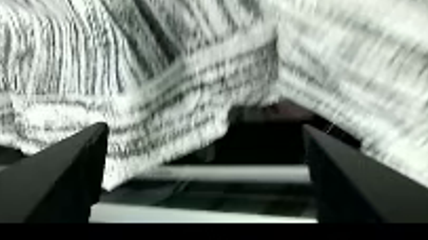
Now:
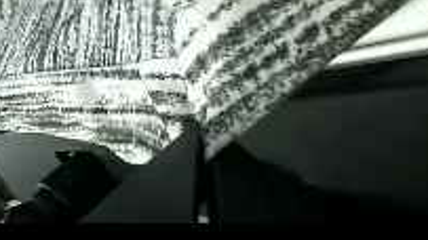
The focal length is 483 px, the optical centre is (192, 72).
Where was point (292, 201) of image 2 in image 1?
on the gripper
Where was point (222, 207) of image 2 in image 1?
on the gripper
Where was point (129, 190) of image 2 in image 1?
on the gripper
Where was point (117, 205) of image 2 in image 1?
on the gripper
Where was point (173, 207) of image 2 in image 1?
on the gripper
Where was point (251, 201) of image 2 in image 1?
on the gripper
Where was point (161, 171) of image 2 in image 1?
on the gripper
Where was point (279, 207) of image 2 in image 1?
on the gripper
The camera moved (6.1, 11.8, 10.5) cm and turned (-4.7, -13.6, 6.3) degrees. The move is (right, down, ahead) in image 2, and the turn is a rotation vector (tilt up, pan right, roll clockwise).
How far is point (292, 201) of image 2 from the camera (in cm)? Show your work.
Same point in image 1: it moves with the camera, so can't triangulate
Depth: about 9.8 cm
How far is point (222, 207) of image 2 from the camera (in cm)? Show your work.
Same point in image 1: it moves with the camera, so can't triangulate
Depth: about 9.6 cm
